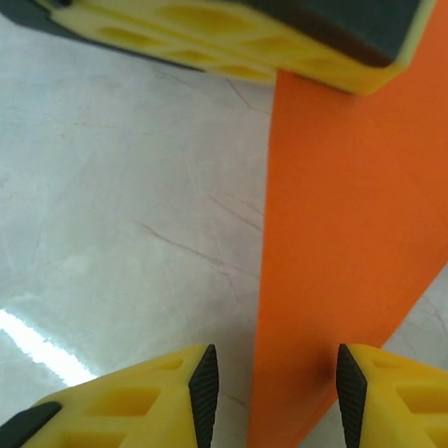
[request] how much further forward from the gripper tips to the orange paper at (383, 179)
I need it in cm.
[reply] Something like 4.0 centimetres.
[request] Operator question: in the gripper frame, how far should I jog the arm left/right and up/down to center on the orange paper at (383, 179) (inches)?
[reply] The gripper should go 1.3 inches to the right and 1.4 inches up.
